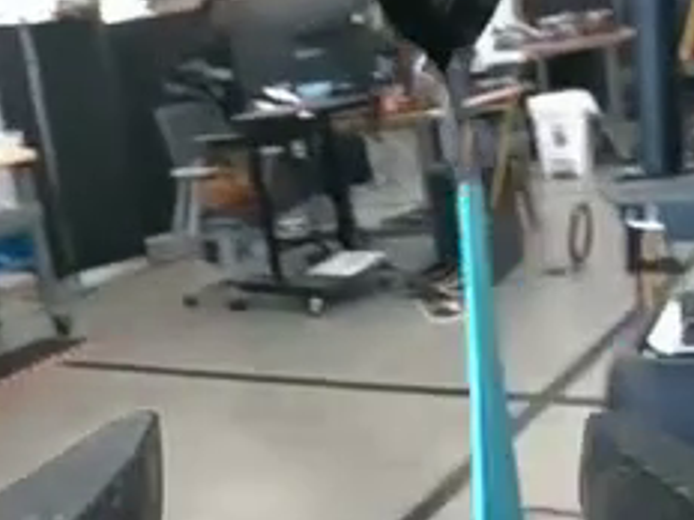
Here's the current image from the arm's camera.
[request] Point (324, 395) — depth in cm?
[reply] 332 centimetres
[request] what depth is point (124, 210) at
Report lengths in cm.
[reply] 519 centimetres
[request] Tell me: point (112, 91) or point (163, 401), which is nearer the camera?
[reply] point (163, 401)
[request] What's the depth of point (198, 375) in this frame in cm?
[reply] 377 centimetres
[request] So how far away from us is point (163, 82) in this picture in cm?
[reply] 510 centimetres
